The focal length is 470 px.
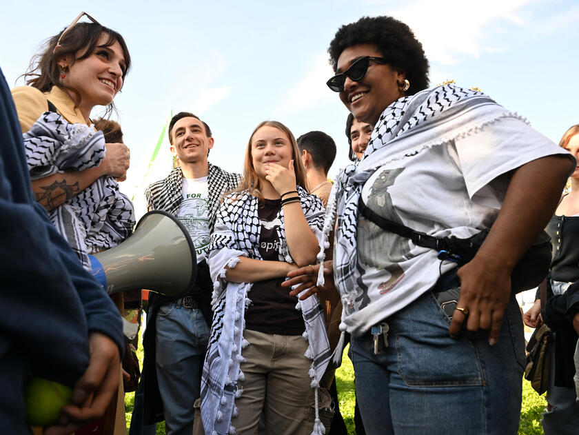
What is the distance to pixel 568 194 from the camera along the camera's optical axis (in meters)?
3.62

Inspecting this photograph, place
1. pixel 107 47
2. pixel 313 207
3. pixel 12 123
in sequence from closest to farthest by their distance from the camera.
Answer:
pixel 12 123 → pixel 107 47 → pixel 313 207

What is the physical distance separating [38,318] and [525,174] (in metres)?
1.27

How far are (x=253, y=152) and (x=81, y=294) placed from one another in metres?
2.37

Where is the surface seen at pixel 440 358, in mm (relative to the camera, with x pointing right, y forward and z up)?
(451, 1389, -422)

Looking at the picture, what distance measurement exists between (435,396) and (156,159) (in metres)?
11.0

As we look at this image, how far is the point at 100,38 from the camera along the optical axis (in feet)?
8.20

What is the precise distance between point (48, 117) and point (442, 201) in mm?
1540

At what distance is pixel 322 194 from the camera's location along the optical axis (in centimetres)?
407

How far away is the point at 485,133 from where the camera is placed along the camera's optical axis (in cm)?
144

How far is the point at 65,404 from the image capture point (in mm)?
843

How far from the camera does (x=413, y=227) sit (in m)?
1.52

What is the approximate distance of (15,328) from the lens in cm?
73

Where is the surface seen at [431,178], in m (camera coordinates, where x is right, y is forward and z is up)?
(0.47, 1.53, 0.13)

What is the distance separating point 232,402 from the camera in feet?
8.23

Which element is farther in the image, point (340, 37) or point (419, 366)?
point (340, 37)

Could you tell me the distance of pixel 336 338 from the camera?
2.74m

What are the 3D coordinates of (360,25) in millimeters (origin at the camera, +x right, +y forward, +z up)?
(328, 2141, 881)

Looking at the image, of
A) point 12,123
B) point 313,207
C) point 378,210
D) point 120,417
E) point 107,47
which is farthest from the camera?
point 313,207

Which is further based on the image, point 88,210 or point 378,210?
point 88,210

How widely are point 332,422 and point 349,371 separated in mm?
4755

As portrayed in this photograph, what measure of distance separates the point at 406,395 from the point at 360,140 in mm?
2544

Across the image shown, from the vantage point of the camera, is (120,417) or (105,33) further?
(105,33)
